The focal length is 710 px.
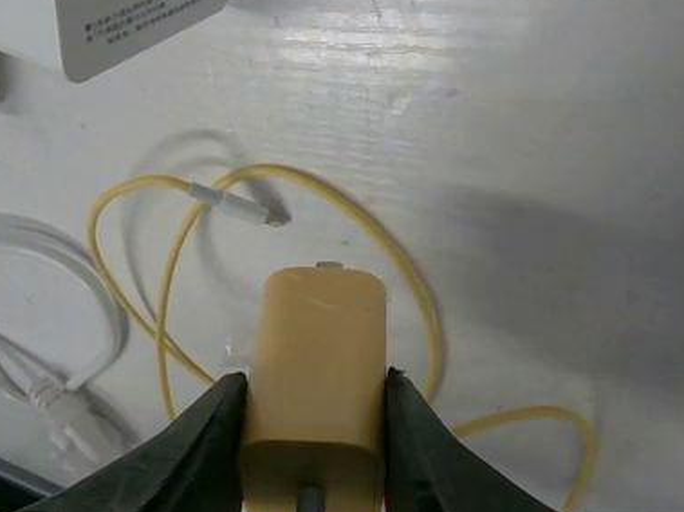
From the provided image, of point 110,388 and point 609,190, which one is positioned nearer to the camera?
point 609,190

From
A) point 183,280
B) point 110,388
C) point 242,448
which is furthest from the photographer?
point 110,388

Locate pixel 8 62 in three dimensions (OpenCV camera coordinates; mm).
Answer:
(-113, -65, 242)

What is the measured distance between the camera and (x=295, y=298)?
140 millimetres

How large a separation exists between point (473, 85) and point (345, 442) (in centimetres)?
9.9

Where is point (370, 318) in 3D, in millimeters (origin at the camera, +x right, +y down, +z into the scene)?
(6, 12, 138)

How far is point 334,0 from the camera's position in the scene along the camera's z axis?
17.3cm

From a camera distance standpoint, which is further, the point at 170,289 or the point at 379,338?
the point at 170,289

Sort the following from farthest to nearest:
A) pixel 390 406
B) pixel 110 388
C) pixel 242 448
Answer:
pixel 110 388
pixel 390 406
pixel 242 448

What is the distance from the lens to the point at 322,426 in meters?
0.12

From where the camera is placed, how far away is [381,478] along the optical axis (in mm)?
88

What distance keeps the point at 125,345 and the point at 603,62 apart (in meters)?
0.23

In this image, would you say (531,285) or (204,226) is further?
(204,226)

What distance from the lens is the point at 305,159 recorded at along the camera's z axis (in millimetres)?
204

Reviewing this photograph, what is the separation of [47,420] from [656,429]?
273 millimetres

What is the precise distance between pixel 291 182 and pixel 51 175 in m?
0.11

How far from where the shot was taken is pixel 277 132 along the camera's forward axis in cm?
20.3

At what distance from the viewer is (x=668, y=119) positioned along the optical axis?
0.15 meters

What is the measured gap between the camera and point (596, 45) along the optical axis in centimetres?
15.0

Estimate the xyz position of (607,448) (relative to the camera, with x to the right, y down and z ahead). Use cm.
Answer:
(7.9, 5.8, 20.8)

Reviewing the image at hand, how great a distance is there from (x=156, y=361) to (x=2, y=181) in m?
0.10

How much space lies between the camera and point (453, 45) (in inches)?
6.51

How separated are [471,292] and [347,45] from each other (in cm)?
7.5
